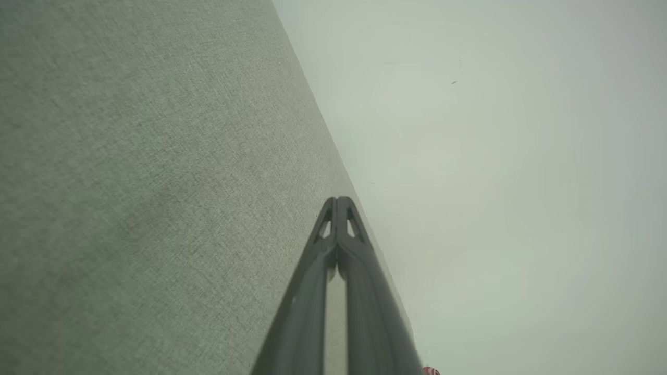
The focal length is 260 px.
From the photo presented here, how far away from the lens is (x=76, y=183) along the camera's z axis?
0.12m

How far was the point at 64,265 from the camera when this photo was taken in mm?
105

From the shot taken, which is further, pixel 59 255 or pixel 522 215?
pixel 522 215

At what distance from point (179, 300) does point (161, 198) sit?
6.2 centimetres

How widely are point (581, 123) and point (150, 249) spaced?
0.70 m

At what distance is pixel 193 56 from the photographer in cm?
19.9

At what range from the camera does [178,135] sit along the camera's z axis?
169 mm

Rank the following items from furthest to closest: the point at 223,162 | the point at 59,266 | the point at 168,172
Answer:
1. the point at 223,162
2. the point at 168,172
3. the point at 59,266

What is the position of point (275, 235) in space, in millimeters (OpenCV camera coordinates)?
(-54, 34, 237)

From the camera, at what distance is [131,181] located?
5.37 inches

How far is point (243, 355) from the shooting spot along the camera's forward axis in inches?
6.92

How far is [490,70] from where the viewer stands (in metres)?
0.48

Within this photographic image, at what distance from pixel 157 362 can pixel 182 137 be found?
13.7 centimetres

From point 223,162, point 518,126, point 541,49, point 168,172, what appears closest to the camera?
point 168,172

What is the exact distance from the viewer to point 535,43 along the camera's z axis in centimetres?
43.6

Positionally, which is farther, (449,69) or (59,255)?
(449,69)

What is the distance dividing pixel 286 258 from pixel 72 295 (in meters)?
0.15

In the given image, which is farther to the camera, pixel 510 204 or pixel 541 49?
pixel 510 204

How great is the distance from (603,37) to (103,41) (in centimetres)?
68.3

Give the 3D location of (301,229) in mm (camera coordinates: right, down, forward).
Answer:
(-36, 34, 279)

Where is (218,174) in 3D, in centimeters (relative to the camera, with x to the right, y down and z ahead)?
(-8.8, -1.8, 19.2)

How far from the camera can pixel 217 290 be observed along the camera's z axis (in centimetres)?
16.9

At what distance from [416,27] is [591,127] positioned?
395mm
